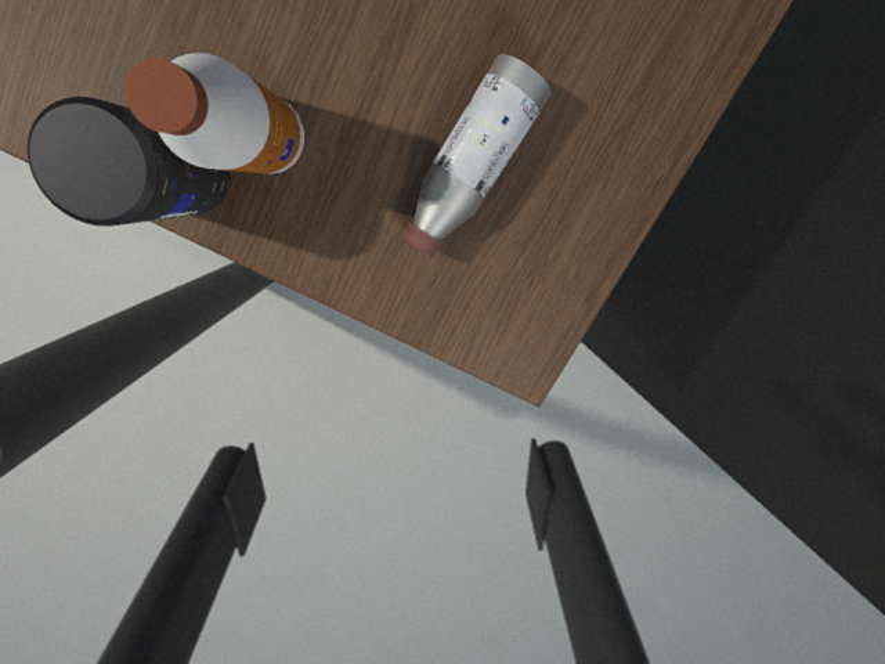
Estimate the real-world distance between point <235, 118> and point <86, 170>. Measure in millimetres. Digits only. 88
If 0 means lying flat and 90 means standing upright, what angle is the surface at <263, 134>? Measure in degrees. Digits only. 88
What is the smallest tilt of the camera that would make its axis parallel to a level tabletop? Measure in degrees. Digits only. 73
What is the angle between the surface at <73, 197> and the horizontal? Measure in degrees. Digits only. 0
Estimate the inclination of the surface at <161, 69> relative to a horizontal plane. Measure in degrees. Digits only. 0
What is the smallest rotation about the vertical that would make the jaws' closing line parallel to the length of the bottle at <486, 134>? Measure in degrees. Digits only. 57
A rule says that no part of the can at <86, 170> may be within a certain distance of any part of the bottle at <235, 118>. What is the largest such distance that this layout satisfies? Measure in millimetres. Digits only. 5
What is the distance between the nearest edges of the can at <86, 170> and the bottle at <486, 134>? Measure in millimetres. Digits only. 136
